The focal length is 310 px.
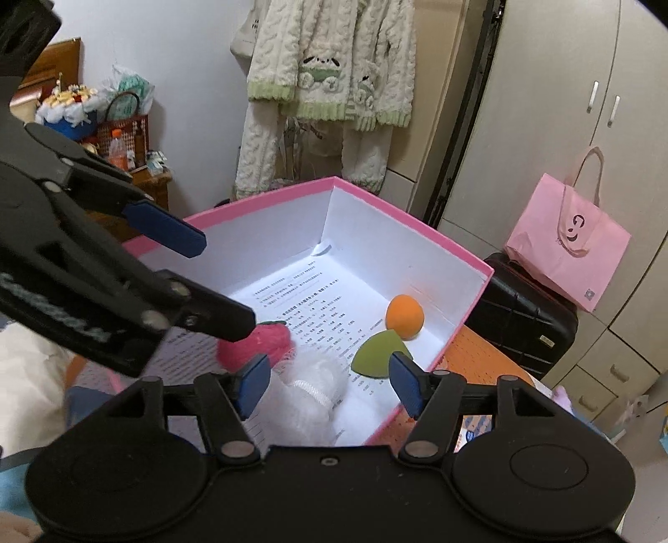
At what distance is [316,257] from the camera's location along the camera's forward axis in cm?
40.0

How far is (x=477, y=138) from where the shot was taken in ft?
2.586

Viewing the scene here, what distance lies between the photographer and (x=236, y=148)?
1.381 metres

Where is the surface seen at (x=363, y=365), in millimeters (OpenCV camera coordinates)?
(31, 69, 279)

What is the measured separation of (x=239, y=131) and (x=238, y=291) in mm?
1303

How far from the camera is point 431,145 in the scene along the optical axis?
1.009 metres

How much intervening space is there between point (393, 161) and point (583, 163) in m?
0.724

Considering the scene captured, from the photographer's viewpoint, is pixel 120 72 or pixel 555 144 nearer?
pixel 555 144

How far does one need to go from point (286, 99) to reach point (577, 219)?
0.837m

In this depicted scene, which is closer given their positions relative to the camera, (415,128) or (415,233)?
(415,233)

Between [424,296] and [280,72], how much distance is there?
26.93 inches

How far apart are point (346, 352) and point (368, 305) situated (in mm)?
75

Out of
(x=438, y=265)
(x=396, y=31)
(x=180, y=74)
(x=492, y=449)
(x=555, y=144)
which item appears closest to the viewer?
(x=492, y=449)

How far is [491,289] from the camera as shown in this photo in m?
0.754

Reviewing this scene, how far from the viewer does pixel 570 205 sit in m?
0.629

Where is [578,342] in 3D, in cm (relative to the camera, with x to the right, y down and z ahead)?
(85.2, 17.9, 80.1)

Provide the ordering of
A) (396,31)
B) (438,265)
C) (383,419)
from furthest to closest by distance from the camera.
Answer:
(396,31)
(438,265)
(383,419)

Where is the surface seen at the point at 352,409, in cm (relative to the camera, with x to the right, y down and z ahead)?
(2.1, 10.2, 25.3)

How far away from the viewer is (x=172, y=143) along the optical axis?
113.7cm

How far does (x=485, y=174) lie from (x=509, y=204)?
0.118 m

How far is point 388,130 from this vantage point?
1.034 metres

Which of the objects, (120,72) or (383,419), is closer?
(383,419)

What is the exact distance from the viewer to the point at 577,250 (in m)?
0.623
